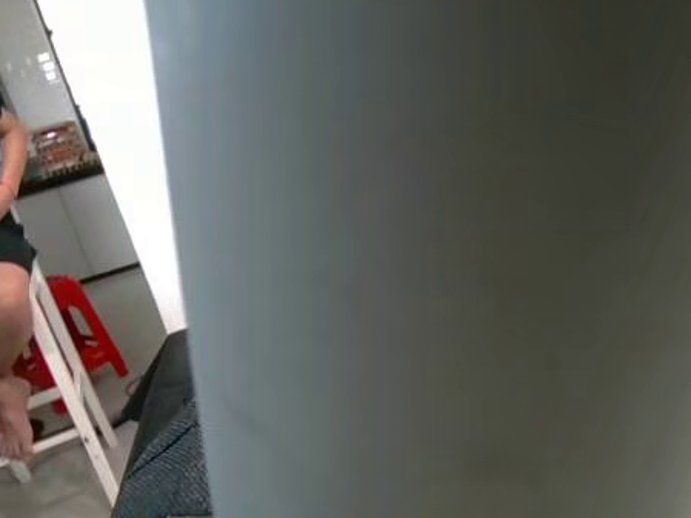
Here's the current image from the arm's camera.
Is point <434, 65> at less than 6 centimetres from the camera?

Yes

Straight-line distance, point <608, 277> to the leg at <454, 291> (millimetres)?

Approximately 11 millimetres

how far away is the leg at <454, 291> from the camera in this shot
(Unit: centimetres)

Approximately 4.5 centimetres

